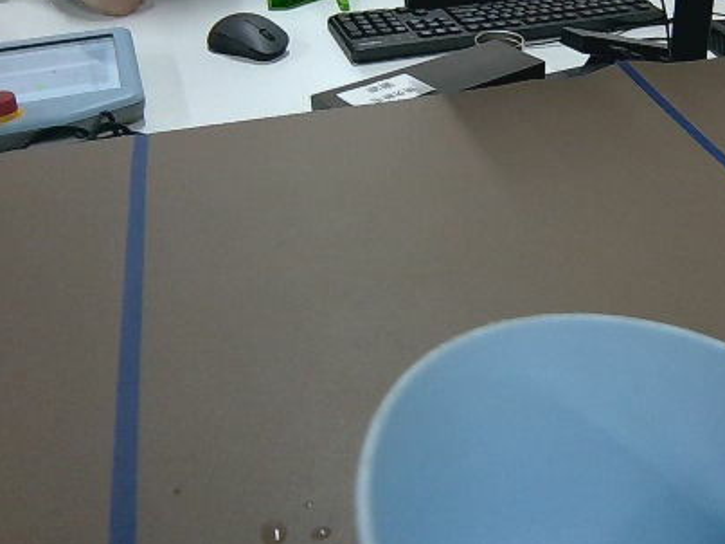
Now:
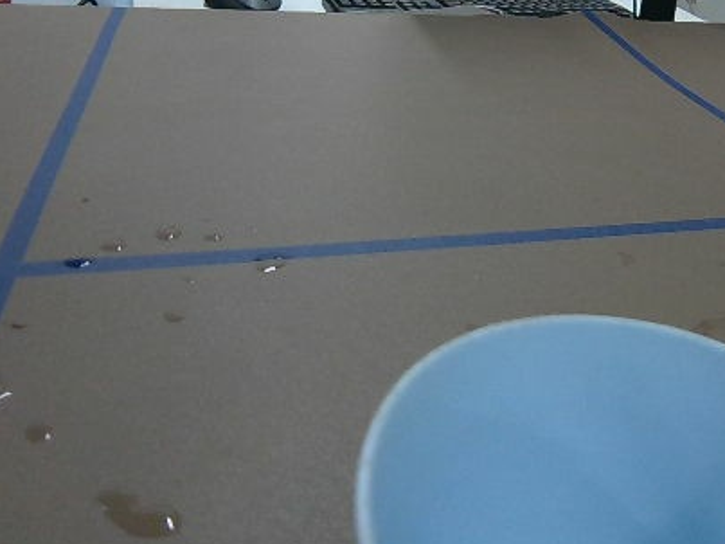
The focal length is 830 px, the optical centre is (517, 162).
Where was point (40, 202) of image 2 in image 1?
[123, 502]
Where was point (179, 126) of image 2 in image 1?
[240, 339]
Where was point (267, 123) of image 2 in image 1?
[330, 316]
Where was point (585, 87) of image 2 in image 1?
[645, 192]
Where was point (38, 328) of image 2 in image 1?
out of view
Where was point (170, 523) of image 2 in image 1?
out of view
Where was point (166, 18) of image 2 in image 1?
[190, 146]
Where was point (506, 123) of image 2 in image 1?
[576, 272]
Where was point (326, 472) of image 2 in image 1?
out of view
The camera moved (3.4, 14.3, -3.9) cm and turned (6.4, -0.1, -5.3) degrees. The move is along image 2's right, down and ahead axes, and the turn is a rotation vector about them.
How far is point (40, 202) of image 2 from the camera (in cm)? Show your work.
In image 1: (123, 502)
Lens distortion: small
Without the rotation = (123, 502) rotated by (-6.4, 0.1, 5.3) degrees = (69, 575)
Shift in y = 575 - 202 = 373 px
Pixels from centre = 575 - 162 = 413 px
Depth = (focal length · move down - pixels from centre · move ahead) / shift = (830 · 14.3 - 413 · (-3.9)) / 373 = (11869 - (-1610.7)) / 373 = 13479.7 / 373 = 36.1 cm
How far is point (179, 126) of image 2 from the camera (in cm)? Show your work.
In image 1: (240, 339)
Lens distortion: small
Without the rotation = (240, 339) rotated by (-6.4, 0.1, 5.3) degrees = (214, 411)
Shift in y = 411 - 126 = 285 px
Pixels from centre = 411 - 162 = 249 px
Depth = (focal length · move down - pixels from centre · move ahead) / shift = (830 · 14.3 - 249 · (-3.9)) / 285 = (11869 - (-971.1)) / 285 = 12840.1 / 285 = 45.1 cm
